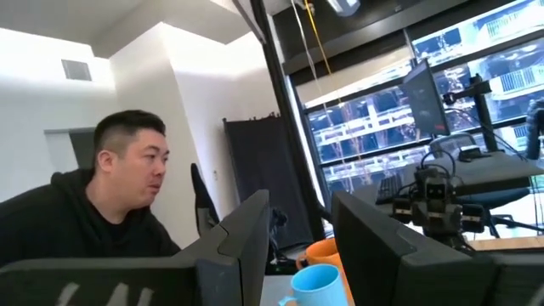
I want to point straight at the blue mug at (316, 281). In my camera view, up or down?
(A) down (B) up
(A)
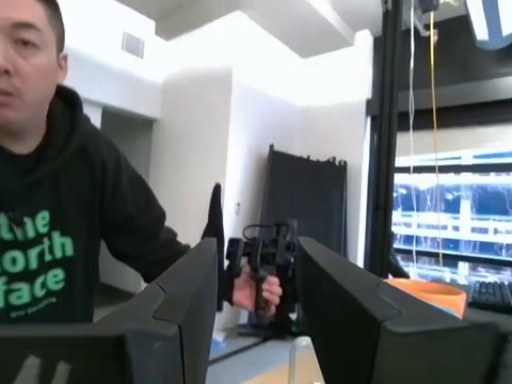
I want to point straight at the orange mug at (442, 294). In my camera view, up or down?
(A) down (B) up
(A)
